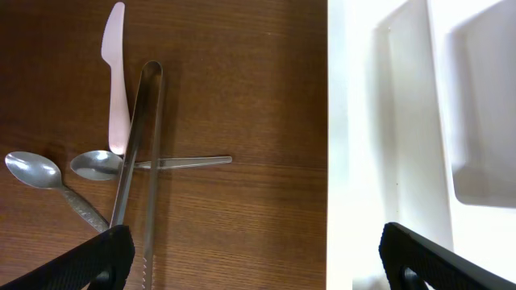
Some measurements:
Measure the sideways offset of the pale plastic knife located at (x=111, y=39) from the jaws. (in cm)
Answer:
left 16 cm
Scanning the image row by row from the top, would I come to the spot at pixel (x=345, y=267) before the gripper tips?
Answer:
no
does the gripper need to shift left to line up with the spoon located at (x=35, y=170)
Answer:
yes
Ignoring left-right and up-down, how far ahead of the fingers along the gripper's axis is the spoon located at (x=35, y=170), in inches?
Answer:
5 in
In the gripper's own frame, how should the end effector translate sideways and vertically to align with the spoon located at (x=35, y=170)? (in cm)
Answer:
left 19 cm, down 5 cm
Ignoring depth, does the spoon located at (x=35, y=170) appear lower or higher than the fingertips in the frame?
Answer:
higher
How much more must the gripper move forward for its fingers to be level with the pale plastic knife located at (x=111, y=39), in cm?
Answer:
23 cm
